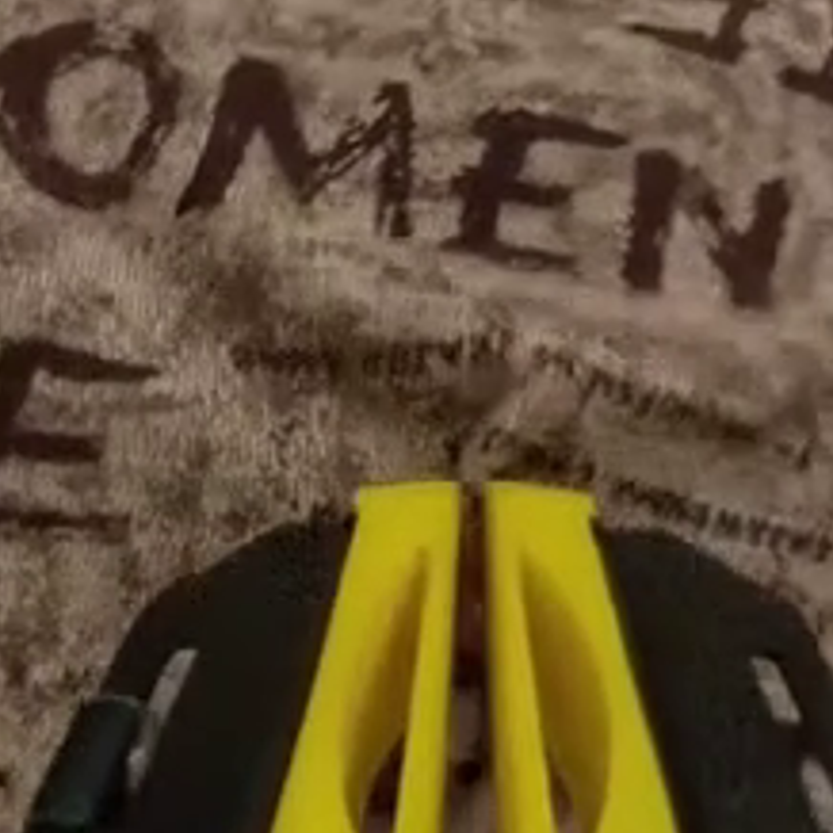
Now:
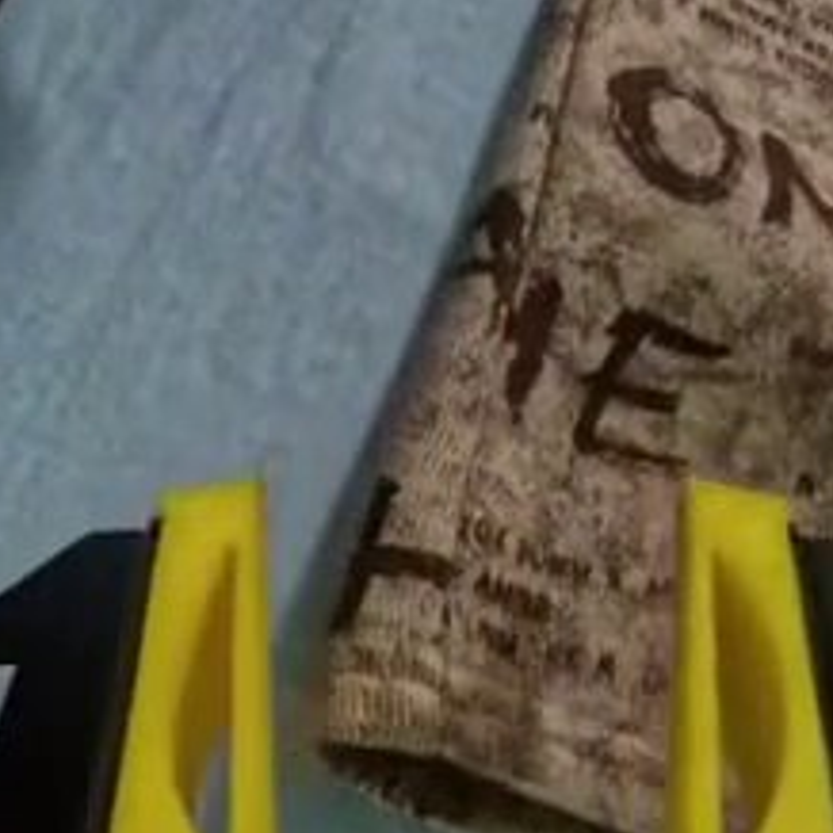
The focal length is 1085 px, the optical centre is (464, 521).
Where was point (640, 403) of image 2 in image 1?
[47, 454]
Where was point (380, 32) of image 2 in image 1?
out of view
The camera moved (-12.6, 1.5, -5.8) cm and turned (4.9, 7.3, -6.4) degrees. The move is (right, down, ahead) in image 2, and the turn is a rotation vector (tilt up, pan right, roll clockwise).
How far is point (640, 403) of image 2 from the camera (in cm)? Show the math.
Same point in image 1: (47, 454)
Lens distortion: too large to triangulate
Depth ≈ 22.1 cm
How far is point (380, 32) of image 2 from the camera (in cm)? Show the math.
Same point in image 1: out of view, so can't triangulate
Depth ≈ 22.1 cm
